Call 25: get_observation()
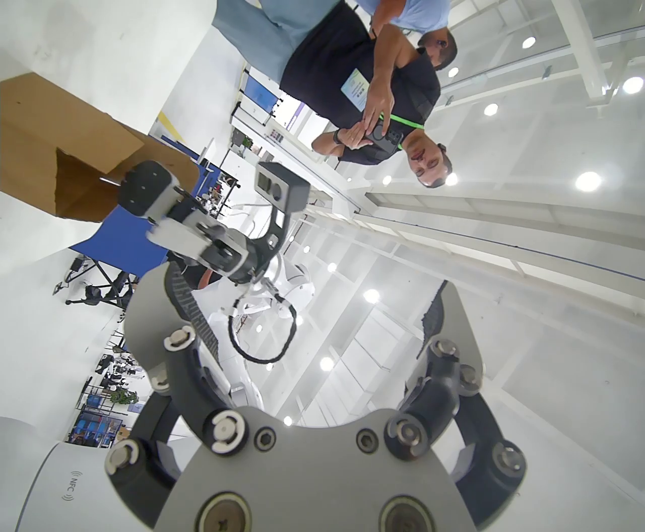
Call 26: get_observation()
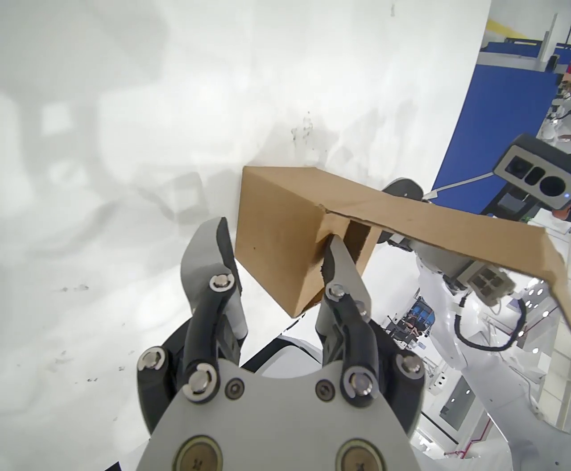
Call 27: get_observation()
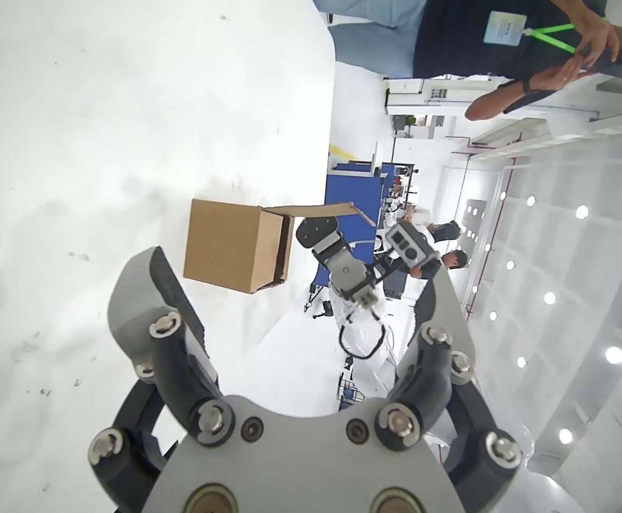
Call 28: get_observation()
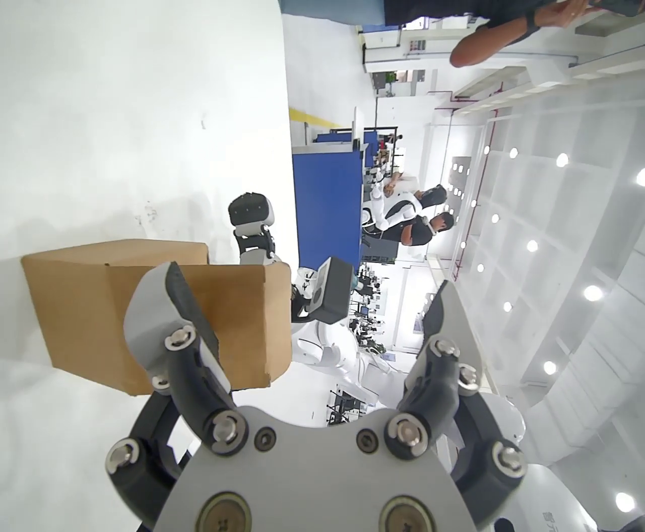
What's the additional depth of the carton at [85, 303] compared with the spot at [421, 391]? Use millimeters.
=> ~53 mm.
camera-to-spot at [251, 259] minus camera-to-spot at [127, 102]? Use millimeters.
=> ~105 mm.
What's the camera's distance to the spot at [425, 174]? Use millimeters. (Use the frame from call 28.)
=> ~6582 mm.
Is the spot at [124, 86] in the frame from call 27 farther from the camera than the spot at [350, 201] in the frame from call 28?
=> Nope.
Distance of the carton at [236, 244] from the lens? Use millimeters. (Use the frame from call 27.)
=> ~240 mm.
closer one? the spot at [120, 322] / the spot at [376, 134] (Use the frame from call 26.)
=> The spot at [120, 322].
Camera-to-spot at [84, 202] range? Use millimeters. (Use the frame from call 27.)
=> ~151 mm.
